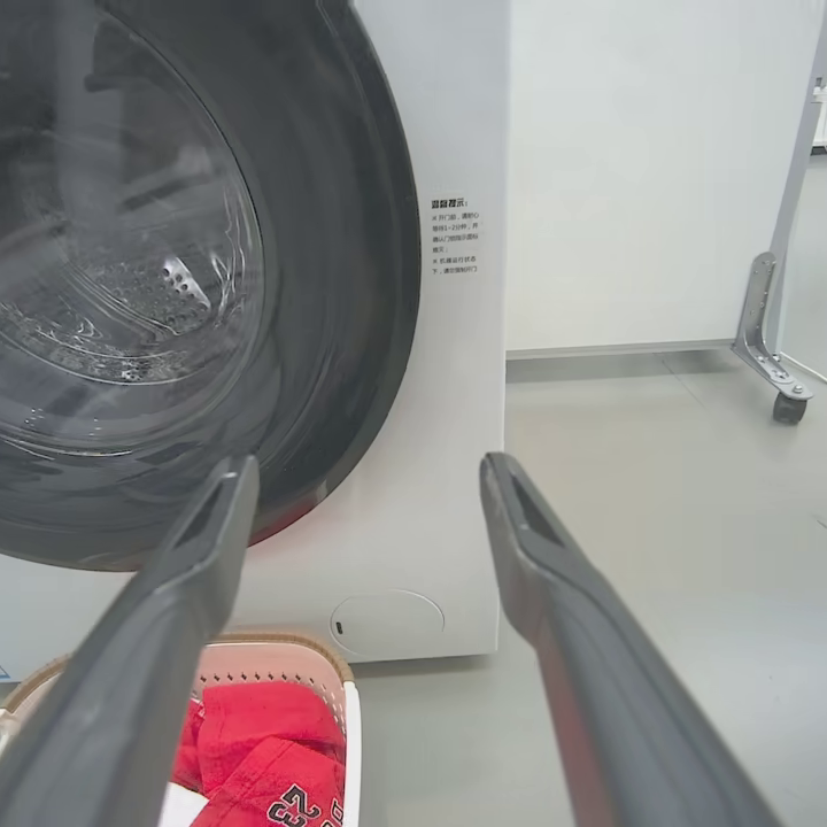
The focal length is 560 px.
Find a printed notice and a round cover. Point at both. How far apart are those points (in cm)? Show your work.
Printed notice: pixel (453, 234), depth ≈ 36.8 cm
Round cover: pixel (387, 623), depth ≈ 57.2 cm
Difference in the image plane ≈ 31.9 cm
Depth difference = 57.2 − 36.8 = 20.4 cm
Straight-line distance = √(difference in the image plane² + depth difference²) = √(31.9² + 20.4²) = 37.9 cm
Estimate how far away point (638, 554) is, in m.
0.735
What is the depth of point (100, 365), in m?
0.442
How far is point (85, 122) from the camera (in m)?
0.346
